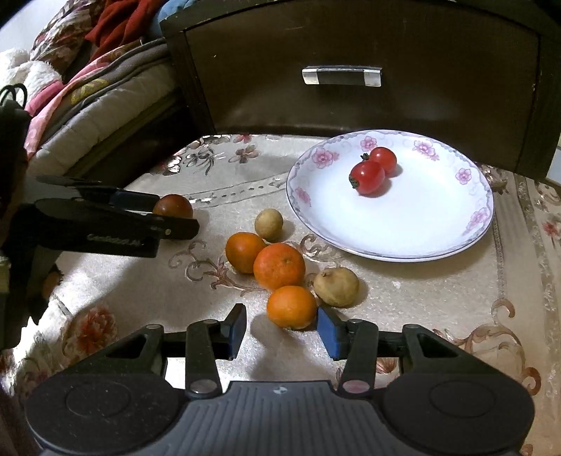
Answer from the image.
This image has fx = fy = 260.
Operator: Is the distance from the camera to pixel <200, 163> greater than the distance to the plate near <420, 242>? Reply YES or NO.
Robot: YES.
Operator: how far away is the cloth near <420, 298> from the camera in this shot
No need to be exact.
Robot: Roughly 16 centimetres.
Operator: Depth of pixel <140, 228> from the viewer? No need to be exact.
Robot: Roughly 15 centimetres.
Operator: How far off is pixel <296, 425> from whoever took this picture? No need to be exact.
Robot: Roughly 4 centimetres.
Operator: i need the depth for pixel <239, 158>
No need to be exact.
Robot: Roughly 33 centimetres.
